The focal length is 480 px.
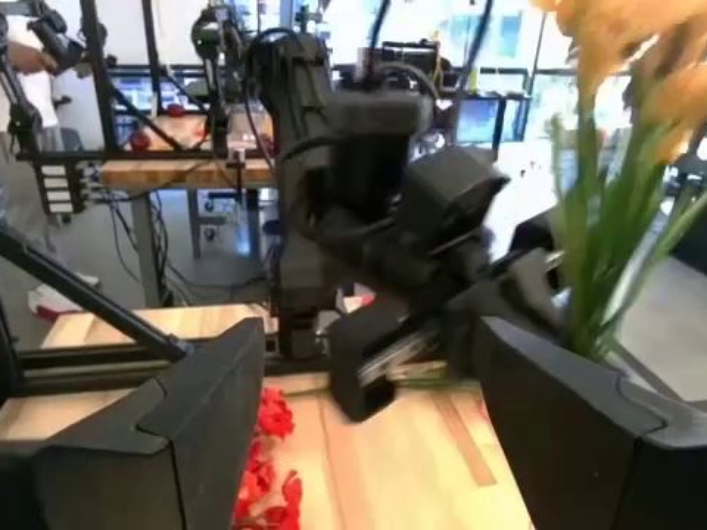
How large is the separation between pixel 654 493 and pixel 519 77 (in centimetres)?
470.1

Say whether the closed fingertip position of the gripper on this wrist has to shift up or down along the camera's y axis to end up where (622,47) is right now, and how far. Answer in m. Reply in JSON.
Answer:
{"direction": "up", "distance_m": 0.093}

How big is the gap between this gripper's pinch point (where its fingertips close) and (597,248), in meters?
0.131

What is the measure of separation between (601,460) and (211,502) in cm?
5.7

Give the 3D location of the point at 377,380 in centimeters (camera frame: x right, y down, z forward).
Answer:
(1.2, 5.9, 24.4)

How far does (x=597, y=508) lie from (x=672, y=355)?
8.203 ft

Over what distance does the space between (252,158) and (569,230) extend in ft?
4.721

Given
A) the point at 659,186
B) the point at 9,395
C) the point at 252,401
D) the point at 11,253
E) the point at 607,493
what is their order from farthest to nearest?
the point at 9,395
the point at 11,253
the point at 659,186
the point at 252,401
the point at 607,493

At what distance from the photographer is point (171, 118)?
183.7 centimetres

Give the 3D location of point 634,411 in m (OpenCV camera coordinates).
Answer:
(0.038, 0.020, 0.066)

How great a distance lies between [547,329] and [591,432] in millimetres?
184

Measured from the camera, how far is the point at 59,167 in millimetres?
1579

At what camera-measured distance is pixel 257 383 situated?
0.317 feet

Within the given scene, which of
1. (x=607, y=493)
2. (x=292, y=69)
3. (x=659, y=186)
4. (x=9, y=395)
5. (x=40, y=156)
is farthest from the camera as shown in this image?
(x=40, y=156)

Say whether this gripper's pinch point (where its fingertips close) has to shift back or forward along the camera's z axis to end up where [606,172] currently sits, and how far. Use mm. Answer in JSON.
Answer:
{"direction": "forward", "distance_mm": 78}

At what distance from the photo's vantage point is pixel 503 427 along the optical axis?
0.094 m

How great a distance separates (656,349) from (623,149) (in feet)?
7.840

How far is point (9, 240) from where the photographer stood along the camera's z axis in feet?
1.608

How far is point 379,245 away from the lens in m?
0.291

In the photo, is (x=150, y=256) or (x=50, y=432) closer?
(x=50, y=432)

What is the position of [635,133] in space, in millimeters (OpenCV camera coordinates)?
(103, -48, 178)

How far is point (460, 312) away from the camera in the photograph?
23.7 cm

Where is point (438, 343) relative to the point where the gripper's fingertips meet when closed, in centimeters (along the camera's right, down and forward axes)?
(3.7, 2.4, 14.3)

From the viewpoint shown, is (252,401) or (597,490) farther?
(252,401)

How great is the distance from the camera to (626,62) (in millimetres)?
169

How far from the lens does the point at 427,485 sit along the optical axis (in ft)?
1.586

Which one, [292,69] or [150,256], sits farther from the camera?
[150,256]
